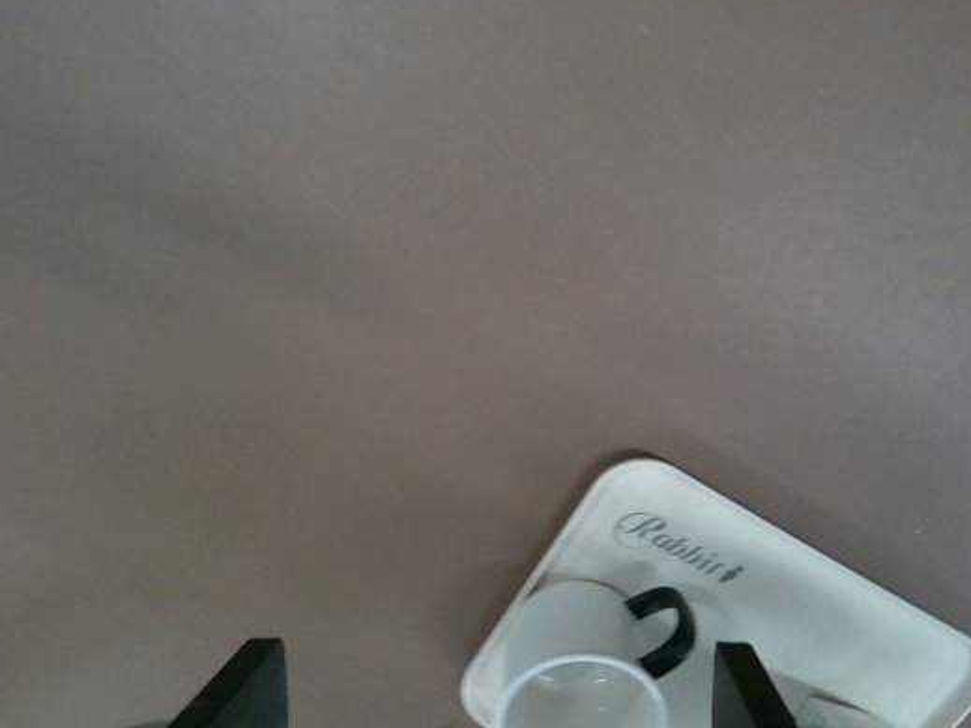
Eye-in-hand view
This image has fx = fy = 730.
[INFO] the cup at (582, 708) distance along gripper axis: 29 centimeters.
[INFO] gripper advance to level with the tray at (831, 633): 30 centimeters.
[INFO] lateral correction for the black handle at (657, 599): Right.
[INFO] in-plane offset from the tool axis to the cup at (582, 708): 3 centimeters right; 16 centimeters down.
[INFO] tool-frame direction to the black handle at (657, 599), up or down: Down.
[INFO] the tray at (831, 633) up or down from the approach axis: Down.
